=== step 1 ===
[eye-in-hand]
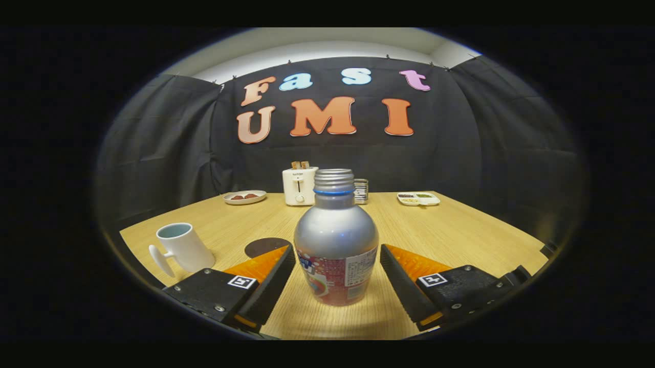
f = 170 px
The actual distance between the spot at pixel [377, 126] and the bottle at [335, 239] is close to 85.3 cm.
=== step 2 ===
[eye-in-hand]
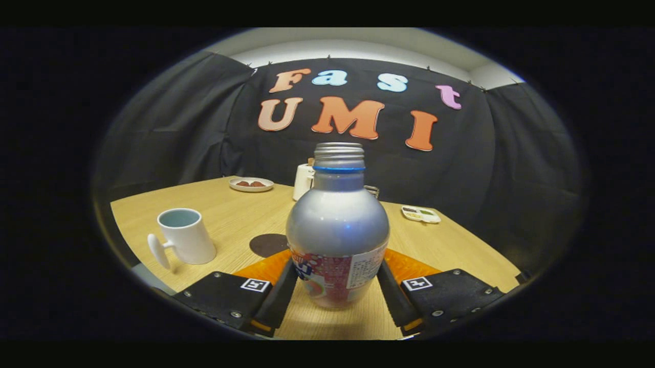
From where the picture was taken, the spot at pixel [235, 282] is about 6.6 cm away.
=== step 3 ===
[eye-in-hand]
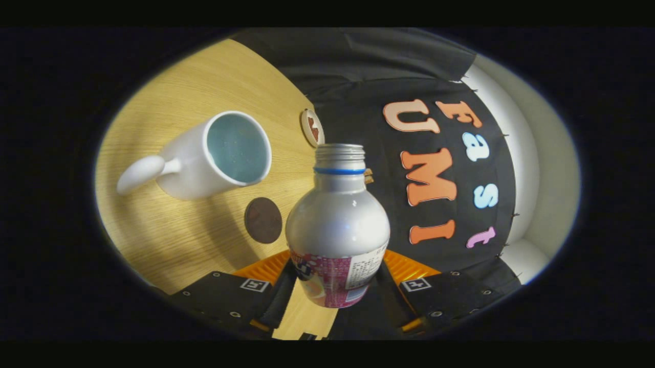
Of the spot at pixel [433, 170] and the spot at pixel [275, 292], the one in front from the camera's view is the spot at pixel [275, 292].
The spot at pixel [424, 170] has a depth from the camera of 79.5 cm.
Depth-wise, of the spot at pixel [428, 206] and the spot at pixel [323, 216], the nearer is the spot at pixel [323, 216].
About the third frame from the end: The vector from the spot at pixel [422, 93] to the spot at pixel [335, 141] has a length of 66.4 cm.
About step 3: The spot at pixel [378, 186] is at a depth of 85.2 cm.
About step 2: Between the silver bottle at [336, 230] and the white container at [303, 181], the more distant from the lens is the white container.
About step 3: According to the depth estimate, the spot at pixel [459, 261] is 68.9 cm from the camera.
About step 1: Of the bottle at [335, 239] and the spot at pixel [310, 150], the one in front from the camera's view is the bottle at [335, 239].
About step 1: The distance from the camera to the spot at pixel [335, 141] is 86.7 cm.
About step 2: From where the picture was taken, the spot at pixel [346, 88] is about 81.2 cm away.
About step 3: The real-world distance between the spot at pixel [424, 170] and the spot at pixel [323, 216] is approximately 87.7 cm.
